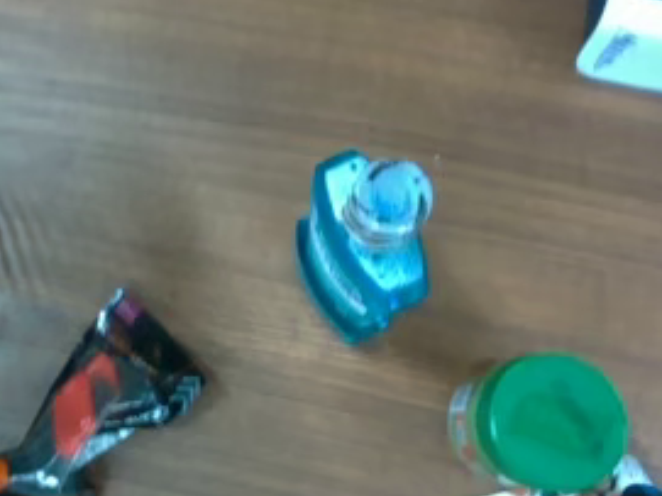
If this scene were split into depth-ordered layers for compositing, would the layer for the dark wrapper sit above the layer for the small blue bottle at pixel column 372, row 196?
no
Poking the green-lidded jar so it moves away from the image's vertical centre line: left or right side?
left
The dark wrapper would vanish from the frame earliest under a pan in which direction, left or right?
right
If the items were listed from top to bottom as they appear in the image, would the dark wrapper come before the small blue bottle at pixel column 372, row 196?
no
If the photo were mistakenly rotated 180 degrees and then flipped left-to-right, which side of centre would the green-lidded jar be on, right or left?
right
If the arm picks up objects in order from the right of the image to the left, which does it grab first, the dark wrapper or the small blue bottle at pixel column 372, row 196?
the small blue bottle
